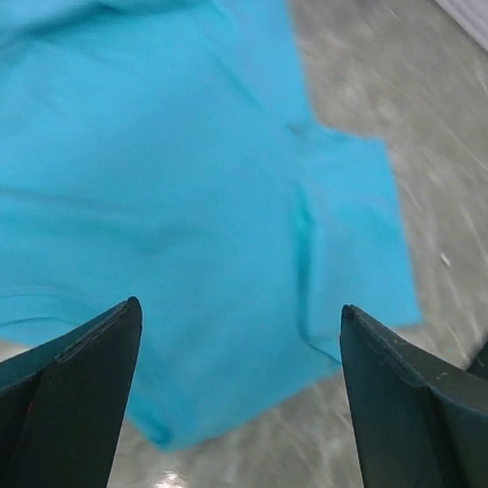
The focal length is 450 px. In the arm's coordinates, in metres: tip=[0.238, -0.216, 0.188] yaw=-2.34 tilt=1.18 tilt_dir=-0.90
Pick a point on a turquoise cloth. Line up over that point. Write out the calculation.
Turquoise cloth: pixel (107, 143)
Spot straight below the gripper: (175, 352)
Error right in the picture ≈ -0.060 m
Error up in the picture ≈ 0.152 m
Picture right, in the arm's axes = (cos(yaw), sin(yaw)) = (cos(-2.34), sin(-2.34)) = (-0.696, -0.718)
Picture up, in the arm's axes = (-sin(yaw), cos(yaw)) = (0.718, -0.696)
Move = error right × picture right + error up × picture up = -0.060 × (-0.696, -0.718) + 0.152 × (0.718, -0.696) = (0.151, -0.063) m
Target = tip + move = (0.238, -0.216) + (0.151, -0.063) = (0.389, -0.279) m
Length of the move = √(0.151² + (-0.063)²) = 0.164 m
Lined up to begin with (within 0.02 m)? 0.164 ≥ 0.02, so no
